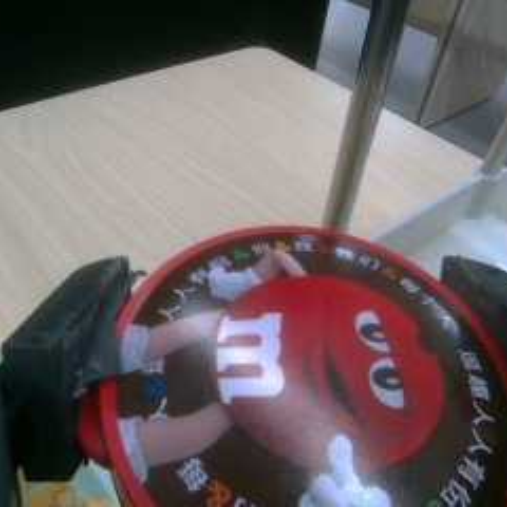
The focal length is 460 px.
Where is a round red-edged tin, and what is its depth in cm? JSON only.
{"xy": [326, 387], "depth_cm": 7.3}
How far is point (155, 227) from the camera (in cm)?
36.0
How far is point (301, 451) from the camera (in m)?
0.066
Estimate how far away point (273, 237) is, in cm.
9.3
